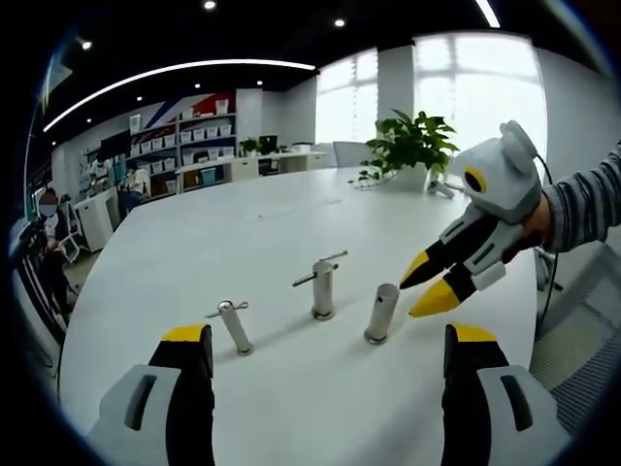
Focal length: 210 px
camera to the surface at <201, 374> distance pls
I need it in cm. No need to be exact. 6 centimeters
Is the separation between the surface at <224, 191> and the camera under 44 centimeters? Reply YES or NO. NO
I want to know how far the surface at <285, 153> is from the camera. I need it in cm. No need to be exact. 321 centimeters
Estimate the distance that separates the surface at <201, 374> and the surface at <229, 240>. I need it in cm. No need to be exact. 35 centimeters
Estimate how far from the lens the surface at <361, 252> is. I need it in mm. 345 millimeters
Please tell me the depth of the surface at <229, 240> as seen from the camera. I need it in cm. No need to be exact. 38 centimeters
